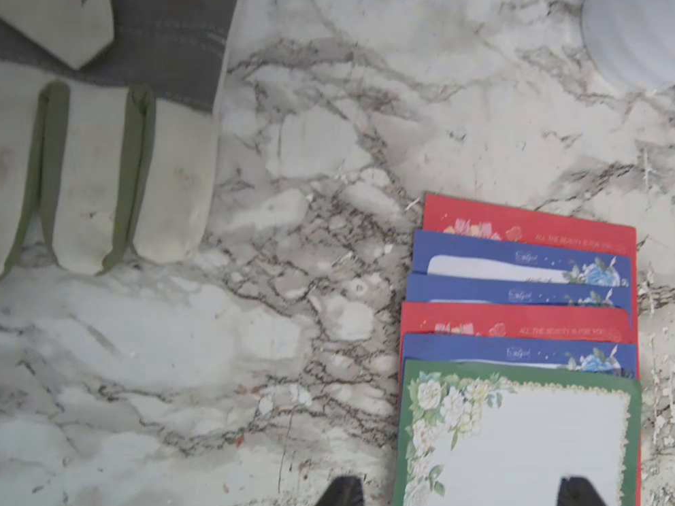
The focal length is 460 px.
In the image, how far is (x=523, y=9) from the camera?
0.296m

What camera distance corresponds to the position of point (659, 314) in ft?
0.961

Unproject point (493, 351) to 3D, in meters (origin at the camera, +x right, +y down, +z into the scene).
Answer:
(0.097, 0.058, 0.271)

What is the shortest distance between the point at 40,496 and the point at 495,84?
31.2cm

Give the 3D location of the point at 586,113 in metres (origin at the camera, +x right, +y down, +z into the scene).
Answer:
(0.179, -0.095, 0.297)

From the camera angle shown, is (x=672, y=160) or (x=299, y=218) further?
(x=672, y=160)

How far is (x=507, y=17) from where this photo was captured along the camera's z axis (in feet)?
0.966

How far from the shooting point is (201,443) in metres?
0.253

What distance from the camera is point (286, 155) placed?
0.882ft

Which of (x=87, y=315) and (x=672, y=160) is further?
(x=672, y=160)

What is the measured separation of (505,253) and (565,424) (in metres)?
0.107

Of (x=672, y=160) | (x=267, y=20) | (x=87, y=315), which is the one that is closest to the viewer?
(x=87, y=315)

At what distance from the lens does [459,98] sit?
0.934ft

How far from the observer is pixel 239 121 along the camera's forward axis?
268mm

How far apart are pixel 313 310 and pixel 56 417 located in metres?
0.118

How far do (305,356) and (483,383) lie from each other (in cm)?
10.6

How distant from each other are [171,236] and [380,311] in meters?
0.112

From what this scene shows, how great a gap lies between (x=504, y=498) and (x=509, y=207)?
16.7 centimetres

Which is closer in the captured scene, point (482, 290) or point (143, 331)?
point (143, 331)

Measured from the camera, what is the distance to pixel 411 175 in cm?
27.7

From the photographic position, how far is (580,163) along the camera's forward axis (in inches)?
11.54

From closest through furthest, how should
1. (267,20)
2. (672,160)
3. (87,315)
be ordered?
(87,315)
(267,20)
(672,160)

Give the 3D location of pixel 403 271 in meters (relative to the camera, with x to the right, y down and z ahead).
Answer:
(0.040, 0.011, 0.272)
